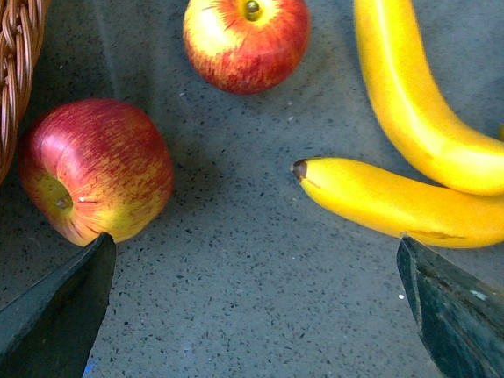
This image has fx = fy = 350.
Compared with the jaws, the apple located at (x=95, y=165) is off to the left.
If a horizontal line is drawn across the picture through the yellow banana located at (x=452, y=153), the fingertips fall below it.
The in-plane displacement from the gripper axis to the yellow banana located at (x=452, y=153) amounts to 13.4 centimeters right and 2.8 centimeters down.
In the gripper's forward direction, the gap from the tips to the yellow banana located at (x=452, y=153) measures 11.4 centimeters.
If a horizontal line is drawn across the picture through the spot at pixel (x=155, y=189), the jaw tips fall below it.
